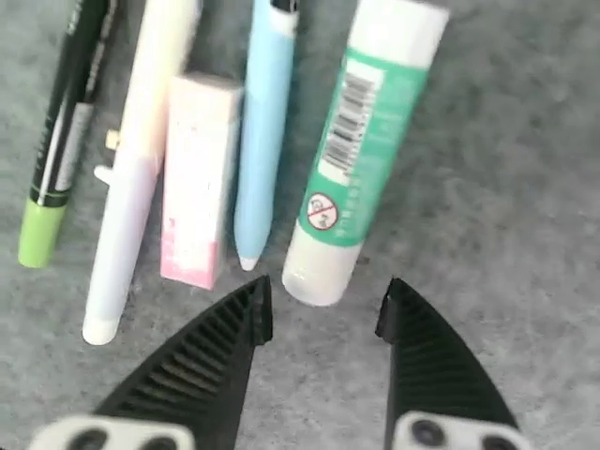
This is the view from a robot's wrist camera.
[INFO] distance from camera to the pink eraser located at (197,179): 11.3 centimetres
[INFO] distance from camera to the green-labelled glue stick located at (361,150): 10.2 centimetres
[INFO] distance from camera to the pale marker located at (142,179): 11.9 centimetres
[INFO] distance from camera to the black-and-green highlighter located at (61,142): 11.6 centimetres
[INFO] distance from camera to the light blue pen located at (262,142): 11.1 centimetres
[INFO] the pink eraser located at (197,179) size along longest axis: 6.0 centimetres
